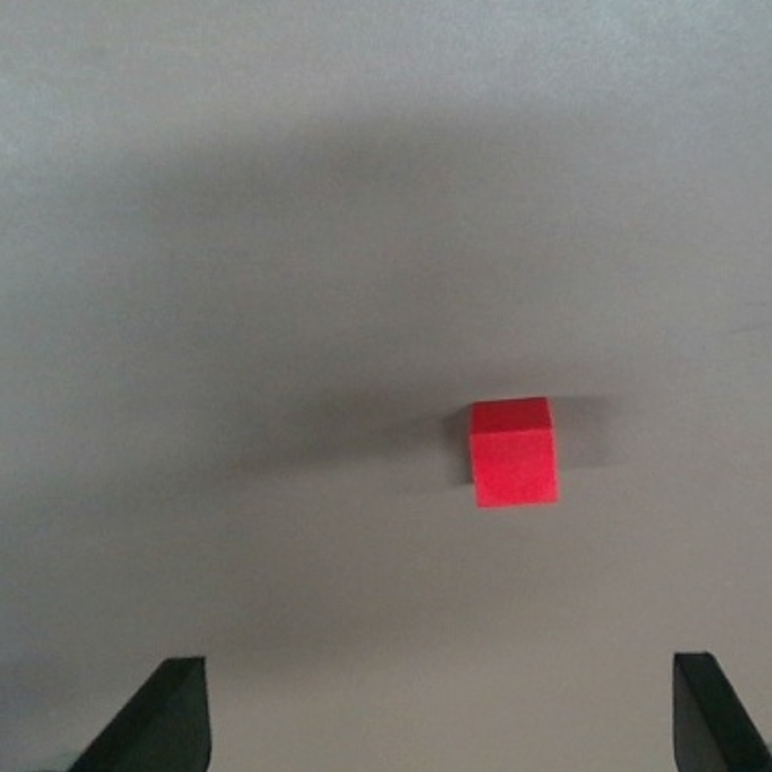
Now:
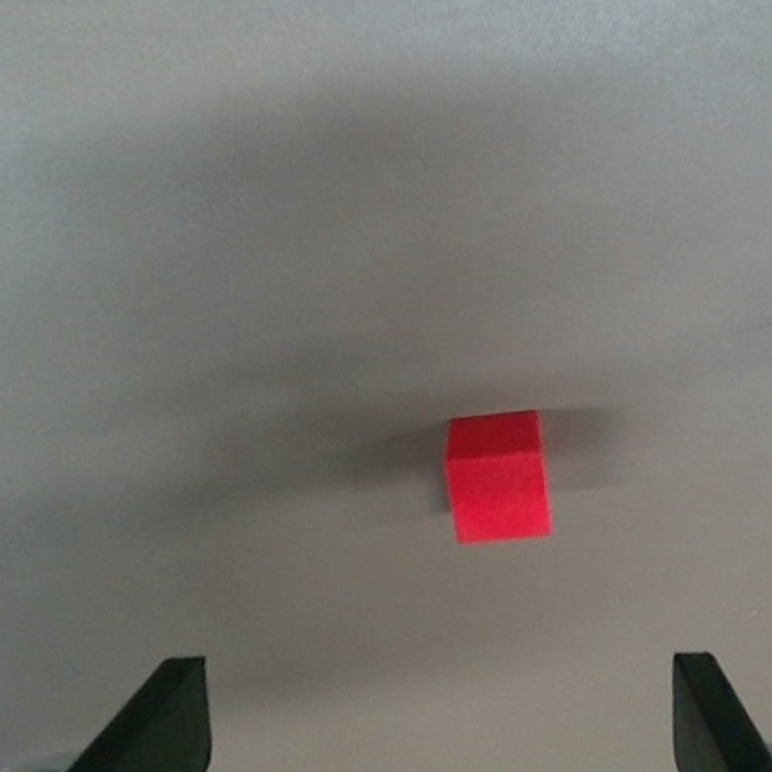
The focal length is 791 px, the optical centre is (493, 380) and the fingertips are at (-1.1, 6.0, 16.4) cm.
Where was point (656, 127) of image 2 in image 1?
[657, 160]
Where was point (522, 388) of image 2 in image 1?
[534, 376]
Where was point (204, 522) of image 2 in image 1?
[238, 493]
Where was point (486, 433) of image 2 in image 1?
[505, 412]
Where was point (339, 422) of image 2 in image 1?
[372, 403]
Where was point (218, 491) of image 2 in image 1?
[253, 465]
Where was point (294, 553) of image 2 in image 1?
[321, 521]
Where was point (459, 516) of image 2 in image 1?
[479, 483]
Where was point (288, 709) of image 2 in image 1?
[300, 675]
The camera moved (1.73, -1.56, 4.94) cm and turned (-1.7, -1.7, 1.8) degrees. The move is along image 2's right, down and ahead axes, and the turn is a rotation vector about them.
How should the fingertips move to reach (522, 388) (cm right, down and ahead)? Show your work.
In image 1: (534, 376)
Lens distortion: small
Corrected for the turn = (534, 376) rotated by (1.7, 1.7, -1.8) degrees = (557, 351)
Shift in y = 351 - 388 = -37 px
Pixels from centre = 351 - 380 = -29 px
Depth = (focal length * move down - pixels from centre * move ahead) / shift = (791 * (-1.56) - (-29) * 4.94) / (-37) = (-1233.96 - (-143.26)) / (-37) = -1090.7 / (-37) = 29.5 cm
Right of the camera = (x - centre x) * depth / focal length = (522 - 493) * 29.5 / 791 = 1.1 cm
Down from the camera = (y - centre y) * depth / focal length = (388 - 380) * 29.5 / 791 = 0.3 cm
Offset = (right, down, depth) - fingertips = (1.1, 0.3, 29.5) - (-1.1, 6.0, 16.4) = (2.2, -5.7, 13.1) cm
Is that point where the fingertips would close? no
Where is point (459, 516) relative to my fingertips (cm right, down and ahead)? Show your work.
In image 1: (479, 483)
Lens distortion: small
Corrected for the turn = (479, 483) rotated by (1.7, 1.7, -1.8) degrees = (505, 459)
Shift in y = 459 - 516 = -57 px
Pixels from centre = 459 - 380 = 79 px
Depth = (focal length * move down - pixels from centre * move ahead) / shift = (791 * (-1.56) - 79 * 4.94) / (-57) = (-1233.96 - 390.26) / (-57) = -1624.22 / (-57) = 28.5 cm
Right of the camera = (x - centre x) * depth / focal length = (459 - 493) * 28.5 / 791 = -1.2 cm
Down from the camera = (y - centre y) * depth / focal length = (516 - 380) * 28.5 / 791 = 4.9 cm
Offset = (right, down, depth) - fingertips = (-1.2, 4.9, 28.5) - (-1.1, 6.0, 16.4) = (-0.1, -1.1, 12.1) cm
Is that point where the fingertips would close? no
